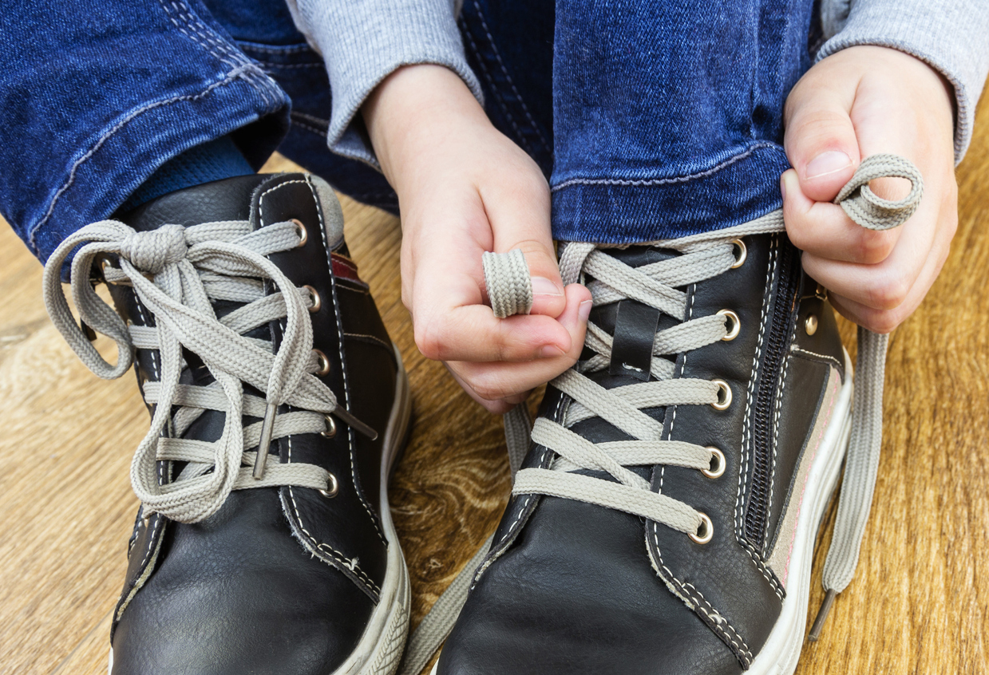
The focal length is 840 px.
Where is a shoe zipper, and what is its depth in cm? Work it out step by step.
Position in the image: (770, 392)
Edges: (753, 546), (789, 240)
Apparent span = sqrt((789 - 753)**2 + (546 - 240)**2) = 308 px
Physical span ~ 8.5 cm
Distance from the camera = focal length * physical span / apparent span = 840 * 8.5 / 308 = 23.2 cm
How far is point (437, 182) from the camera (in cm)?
23.6
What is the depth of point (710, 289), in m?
0.229
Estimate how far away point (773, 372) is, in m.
0.236
